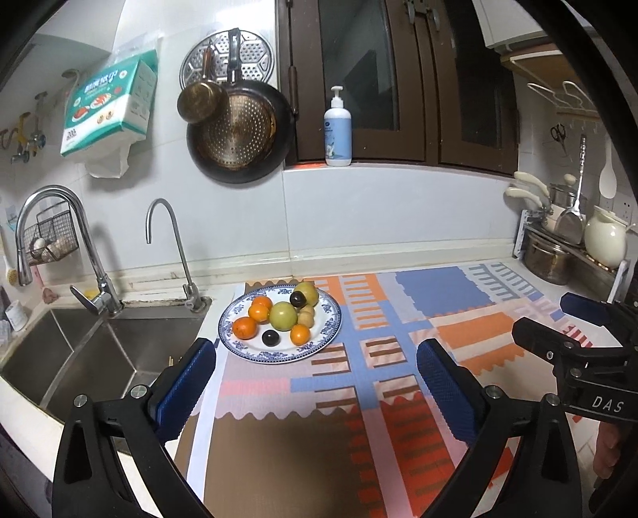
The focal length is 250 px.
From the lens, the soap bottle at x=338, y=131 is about 0.454 m away.
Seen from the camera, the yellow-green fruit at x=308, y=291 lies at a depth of 0.439 m.
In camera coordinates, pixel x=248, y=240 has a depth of 0.541 m.
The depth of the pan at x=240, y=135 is 0.397 m.
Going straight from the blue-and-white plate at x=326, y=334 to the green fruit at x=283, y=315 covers 0.075 m.
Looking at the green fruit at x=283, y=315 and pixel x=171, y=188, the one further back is pixel x=171, y=188.
